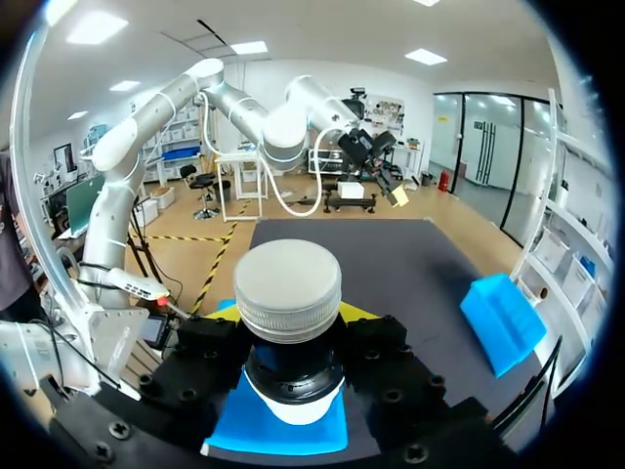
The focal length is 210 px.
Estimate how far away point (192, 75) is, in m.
0.412
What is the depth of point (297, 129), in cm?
41.4
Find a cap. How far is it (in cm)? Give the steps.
Location: (287, 278)
Endpoints: (234, 291), (340, 291)
Span in the image = 340 - 234 = 106 px
Real span ~ 4.0 cm
Distance from the camera = focal length * real span / span in the image = 210 * 4.0 / 106 = 7.9 cm
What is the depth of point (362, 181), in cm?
372.7
